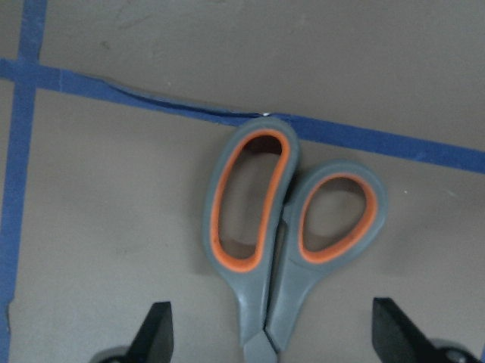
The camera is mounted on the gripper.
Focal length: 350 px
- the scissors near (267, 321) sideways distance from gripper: left 1 mm
